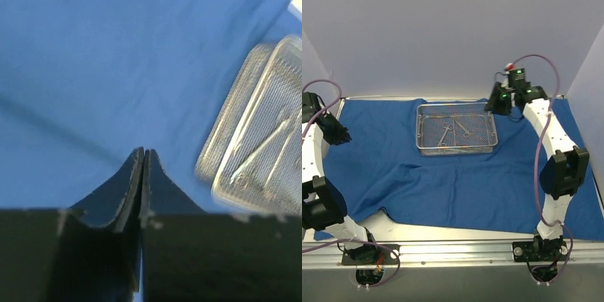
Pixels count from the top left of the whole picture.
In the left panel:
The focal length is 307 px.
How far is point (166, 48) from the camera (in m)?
0.420
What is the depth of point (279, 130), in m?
0.533
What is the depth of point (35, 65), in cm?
36.0
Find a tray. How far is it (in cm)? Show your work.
Location: (233, 117)
Endpoints: (201, 178), (262, 44)
Size in pixels = √((262 - 201)² + (178 - 44)²) = 147 px
Actual size ≈ 22.5 cm
Depth = focal length × actual size / size in pixels = 307 × 22.5 / 147 = 47.0 cm
